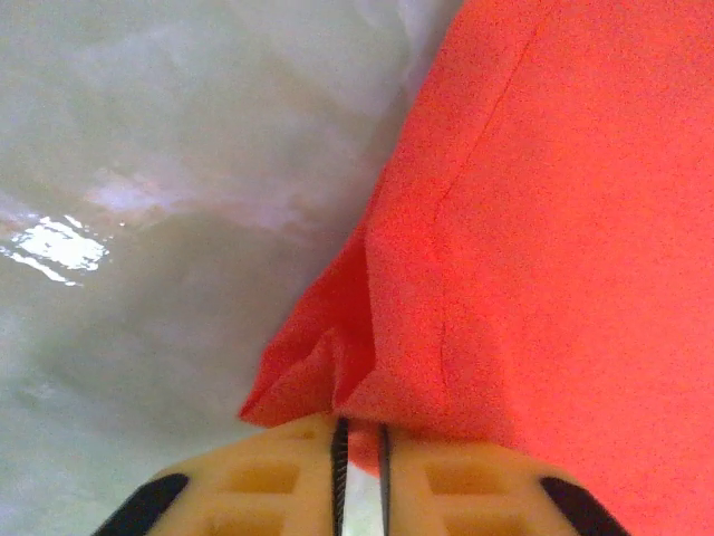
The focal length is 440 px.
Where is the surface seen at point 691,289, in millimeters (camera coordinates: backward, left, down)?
(-115, -88, 6)

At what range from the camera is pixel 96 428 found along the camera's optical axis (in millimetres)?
89

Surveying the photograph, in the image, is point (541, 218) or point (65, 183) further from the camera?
point (541, 218)

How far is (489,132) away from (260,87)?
0.046 meters

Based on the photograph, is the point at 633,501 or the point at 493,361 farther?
the point at 633,501

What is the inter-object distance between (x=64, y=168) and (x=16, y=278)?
0.072 ft

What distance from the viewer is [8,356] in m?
0.081

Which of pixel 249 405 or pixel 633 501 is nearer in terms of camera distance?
pixel 249 405

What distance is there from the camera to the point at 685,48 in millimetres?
93

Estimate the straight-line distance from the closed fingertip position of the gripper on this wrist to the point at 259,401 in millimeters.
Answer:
22

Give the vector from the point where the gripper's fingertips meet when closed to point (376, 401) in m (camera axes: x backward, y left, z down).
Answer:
(0.016, -0.002, -0.006)

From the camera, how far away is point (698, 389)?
0.127 metres

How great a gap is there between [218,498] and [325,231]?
4.9 cm

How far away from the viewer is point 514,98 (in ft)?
0.289

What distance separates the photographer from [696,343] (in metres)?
0.121

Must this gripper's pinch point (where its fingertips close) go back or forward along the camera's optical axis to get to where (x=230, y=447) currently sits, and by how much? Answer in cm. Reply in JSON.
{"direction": "back", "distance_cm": 2.2}

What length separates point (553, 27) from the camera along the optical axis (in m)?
0.086

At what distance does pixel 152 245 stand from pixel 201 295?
13mm

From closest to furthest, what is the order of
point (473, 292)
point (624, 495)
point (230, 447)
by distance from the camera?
point (230, 447), point (473, 292), point (624, 495)

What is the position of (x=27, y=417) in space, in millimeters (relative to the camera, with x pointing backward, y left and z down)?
(-85, 65, 29)

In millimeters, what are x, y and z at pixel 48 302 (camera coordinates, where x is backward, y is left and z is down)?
(-79, 56, 6)

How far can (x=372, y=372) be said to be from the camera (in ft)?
0.257

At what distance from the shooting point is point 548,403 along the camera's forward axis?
0.114 meters

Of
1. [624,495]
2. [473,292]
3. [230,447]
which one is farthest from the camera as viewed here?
[624,495]

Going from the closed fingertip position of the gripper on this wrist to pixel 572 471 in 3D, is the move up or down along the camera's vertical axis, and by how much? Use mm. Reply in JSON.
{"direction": "down", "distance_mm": 28}

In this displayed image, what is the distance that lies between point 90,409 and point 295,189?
6.0 centimetres

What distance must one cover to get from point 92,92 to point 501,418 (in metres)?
0.100
